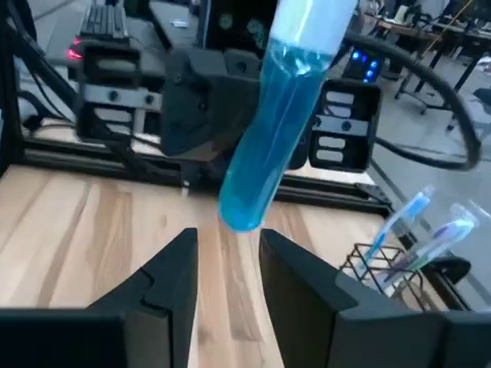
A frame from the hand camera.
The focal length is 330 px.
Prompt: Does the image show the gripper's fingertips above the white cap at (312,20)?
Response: No.

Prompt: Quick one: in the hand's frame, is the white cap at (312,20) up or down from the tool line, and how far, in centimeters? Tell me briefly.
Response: Shift 6.7cm up.

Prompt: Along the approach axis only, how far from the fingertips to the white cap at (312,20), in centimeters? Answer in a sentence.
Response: The approach-axis offset between the TCP and the white cap at (312,20) is 1.5cm.

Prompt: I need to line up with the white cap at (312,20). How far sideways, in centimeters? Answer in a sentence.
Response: The left/right displacement of the white cap at (312,20) relative to the tool tip is 2.4cm to the right.

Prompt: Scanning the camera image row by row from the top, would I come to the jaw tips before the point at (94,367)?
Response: Yes.

